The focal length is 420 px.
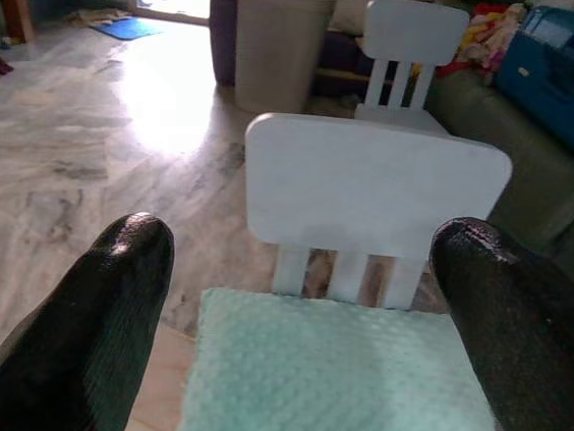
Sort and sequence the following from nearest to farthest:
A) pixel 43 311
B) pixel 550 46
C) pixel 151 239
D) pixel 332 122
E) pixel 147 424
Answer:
pixel 43 311, pixel 151 239, pixel 332 122, pixel 147 424, pixel 550 46

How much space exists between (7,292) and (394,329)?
93.8 centimetres

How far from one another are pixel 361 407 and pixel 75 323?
1.821 ft

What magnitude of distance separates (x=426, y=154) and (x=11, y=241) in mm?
1123

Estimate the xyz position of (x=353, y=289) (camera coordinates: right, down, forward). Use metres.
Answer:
(0.107, 0.119, 0.672)

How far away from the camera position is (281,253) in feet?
2.111

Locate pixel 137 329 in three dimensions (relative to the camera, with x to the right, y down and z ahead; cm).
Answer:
(-2.9, 2.2, 8.0)

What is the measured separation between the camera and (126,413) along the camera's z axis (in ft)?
0.258

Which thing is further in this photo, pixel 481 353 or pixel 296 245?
pixel 296 245

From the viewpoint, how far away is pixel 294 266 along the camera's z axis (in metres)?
0.650

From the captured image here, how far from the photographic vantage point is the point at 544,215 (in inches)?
40.11

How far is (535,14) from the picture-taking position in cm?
124.8

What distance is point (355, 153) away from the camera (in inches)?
22.09

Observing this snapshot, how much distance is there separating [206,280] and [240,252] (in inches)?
5.89

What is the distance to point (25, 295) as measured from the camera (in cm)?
101.6

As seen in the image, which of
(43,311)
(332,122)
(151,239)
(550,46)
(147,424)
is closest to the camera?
(43,311)

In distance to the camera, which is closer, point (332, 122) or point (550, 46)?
point (332, 122)

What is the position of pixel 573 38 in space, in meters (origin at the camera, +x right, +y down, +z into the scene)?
(0.750, -0.464, 1.090)

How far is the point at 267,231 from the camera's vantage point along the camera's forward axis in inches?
24.10

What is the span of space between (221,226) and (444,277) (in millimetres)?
1238

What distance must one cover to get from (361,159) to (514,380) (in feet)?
1.667

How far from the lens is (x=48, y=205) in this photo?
4.155 ft

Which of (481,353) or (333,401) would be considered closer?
(481,353)
